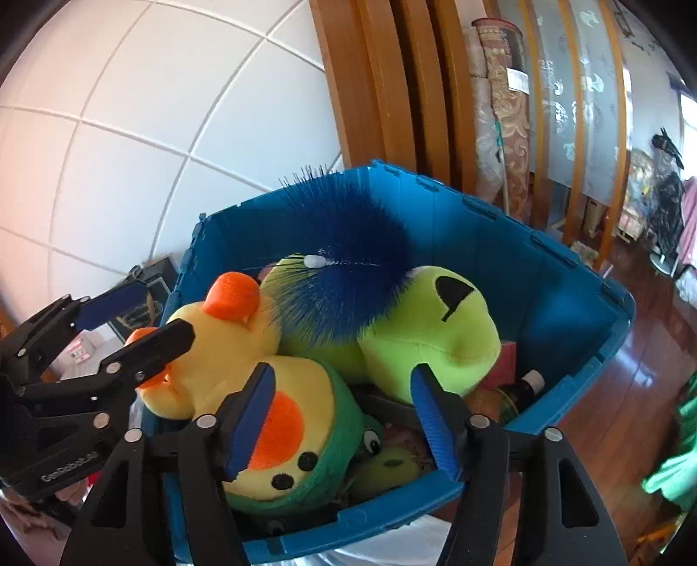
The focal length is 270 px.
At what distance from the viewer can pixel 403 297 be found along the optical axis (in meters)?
0.16

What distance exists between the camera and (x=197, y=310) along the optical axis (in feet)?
0.55

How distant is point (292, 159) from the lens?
0.72 m

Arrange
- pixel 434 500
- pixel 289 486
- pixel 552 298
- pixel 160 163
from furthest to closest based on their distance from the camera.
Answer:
1. pixel 160 163
2. pixel 552 298
3. pixel 289 486
4. pixel 434 500

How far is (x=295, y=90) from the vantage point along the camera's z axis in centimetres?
59.6

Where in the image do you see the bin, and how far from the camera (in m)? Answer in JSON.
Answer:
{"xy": [479, 243], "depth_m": 0.312}

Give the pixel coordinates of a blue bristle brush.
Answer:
(348, 261)

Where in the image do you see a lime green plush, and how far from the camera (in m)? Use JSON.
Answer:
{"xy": [427, 331], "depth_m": 0.146}

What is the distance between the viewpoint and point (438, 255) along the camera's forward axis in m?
0.41

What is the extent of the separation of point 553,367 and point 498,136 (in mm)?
934

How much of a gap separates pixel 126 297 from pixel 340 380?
15.6cm

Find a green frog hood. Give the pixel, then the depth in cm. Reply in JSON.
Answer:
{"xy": [344, 434], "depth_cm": 14.6}

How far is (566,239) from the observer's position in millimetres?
912

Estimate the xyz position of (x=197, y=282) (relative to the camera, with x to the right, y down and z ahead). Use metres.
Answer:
(-0.190, -0.019, 0.314)

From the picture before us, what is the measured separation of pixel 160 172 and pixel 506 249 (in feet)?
2.69

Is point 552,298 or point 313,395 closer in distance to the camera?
point 313,395

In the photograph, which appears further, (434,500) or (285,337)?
(285,337)

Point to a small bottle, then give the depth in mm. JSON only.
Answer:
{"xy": [531, 380], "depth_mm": 226}

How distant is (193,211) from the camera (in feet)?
2.22

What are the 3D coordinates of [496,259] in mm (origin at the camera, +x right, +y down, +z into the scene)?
(188, -47, 289)

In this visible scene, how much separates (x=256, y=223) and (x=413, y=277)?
45.3cm

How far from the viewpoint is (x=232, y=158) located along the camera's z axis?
64.4cm
